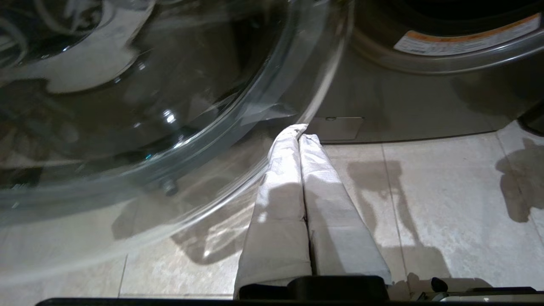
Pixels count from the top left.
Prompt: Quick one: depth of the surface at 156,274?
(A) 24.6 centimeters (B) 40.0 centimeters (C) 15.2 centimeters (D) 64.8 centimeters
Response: D

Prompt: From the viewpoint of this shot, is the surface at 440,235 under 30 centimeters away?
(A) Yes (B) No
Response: B

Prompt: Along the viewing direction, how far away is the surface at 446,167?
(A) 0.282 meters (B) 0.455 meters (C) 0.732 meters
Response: C

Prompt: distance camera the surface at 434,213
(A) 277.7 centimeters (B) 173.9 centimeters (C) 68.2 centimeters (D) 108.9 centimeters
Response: C

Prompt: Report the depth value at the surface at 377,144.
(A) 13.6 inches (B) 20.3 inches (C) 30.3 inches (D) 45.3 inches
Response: C

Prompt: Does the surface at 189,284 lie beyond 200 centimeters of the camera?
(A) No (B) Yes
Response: A

